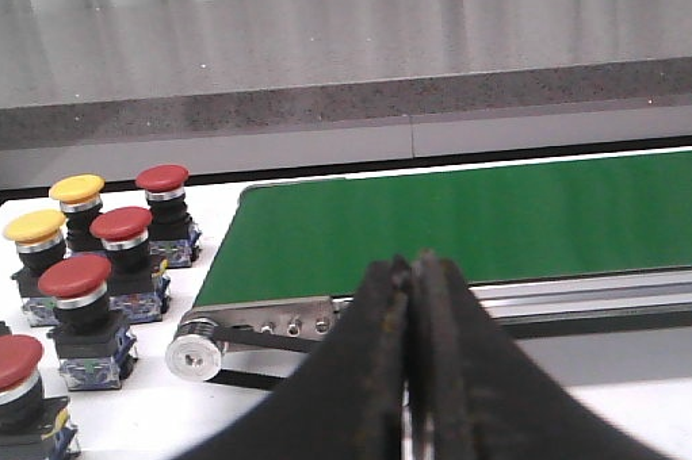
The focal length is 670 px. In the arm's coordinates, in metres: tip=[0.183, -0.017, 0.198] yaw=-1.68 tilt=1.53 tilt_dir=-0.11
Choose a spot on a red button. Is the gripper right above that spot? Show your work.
Red button: pixel (7, 357)
Going straight down, the gripper lands: below the picture
Error right in the picture: about -0.191 m
Error up in the picture: about 0.164 m
Picture right, in the arm's axes = (cos(yaw), sin(yaw)) = (cos(-1.68), sin(-1.68)) = (-0.109, -0.994)
Picture up, in the arm's axes = (-sin(yaw), cos(yaw)) = (0.994, -0.109)
Move = error right * picture right + error up * picture up = -0.191 * (-0.109, -0.994) + 0.164 * (0.994, -0.109) = (0.184, 0.172) m
New position = tip + move = (0.183, -0.017) + (0.184, 0.172) = (0.367, 0.155) m
Length of the move = sqrt(0.184^2 + 0.172^2) = 0.252 m
Lined up (within 0.02 m)? 0.252 >= 0.02, so no
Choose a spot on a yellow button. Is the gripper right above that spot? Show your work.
Yellow button: pixel (34, 227)
Going straight down, the gripper lands: below the picture
Error right in the picture: about -0.248 m
Error up in the picture: about 0.300 m
Picture right, in the arm's axes = (cos(yaw), sin(yaw)) = (cos(-1.68), sin(-1.68)) = (-0.109, -0.994)
Picture up, in the arm's axes = (-sin(yaw), cos(yaw)) = (0.994, -0.109)
Move = error right * picture right + error up * picture up = -0.248 * (-0.109, -0.994) + 0.300 * (0.994, -0.109) = (0.325, 0.214) m
New position = tip + move = (0.183, -0.017) + (0.325, 0.214) = (0.508, 0.197) m
Length of the move = sqrt(0.325^2 + 0.214^2) = 0.389 m
Lined up (within 0.02 m)? 0.389 >= 0.02, so no
